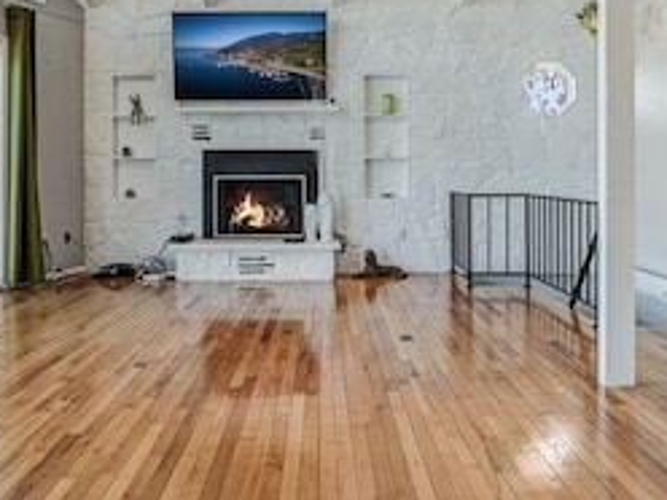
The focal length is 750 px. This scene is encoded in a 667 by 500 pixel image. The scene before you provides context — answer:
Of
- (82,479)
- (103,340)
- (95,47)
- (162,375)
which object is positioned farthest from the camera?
(95,47)

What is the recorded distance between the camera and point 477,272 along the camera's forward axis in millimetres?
7718

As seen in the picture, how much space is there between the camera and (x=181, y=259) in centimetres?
742

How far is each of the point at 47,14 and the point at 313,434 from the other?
572 centimetres

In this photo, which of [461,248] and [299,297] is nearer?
[299,297]

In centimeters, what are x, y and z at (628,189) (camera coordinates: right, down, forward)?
(146, -32, 379)

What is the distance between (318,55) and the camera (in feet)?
25.2

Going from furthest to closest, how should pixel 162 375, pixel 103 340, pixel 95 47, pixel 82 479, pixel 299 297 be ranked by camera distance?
pixel 95 47
pixel 299 297
pixel 103 340
pixel 162 375
pixel 82 479

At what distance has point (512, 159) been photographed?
8008 millimetres

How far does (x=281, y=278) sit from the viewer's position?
751 cm

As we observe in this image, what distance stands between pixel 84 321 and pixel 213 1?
393 centimetres

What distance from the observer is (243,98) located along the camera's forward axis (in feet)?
25.3

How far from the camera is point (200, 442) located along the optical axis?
9.98 feet

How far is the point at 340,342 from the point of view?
4.83m

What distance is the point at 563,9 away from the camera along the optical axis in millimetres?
7861

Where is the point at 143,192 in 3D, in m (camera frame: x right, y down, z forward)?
(-2.08, -0.66, 8.05)

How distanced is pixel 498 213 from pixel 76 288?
4384 mm

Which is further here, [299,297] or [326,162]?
[326,162]

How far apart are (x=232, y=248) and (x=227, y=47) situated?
214cm

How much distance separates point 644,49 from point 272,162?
376cm

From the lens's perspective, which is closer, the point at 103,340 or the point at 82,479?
the point at 82,479

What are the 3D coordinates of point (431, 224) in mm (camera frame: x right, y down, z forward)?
(1035, -313, 8079)

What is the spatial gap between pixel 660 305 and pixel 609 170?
3.24 meters
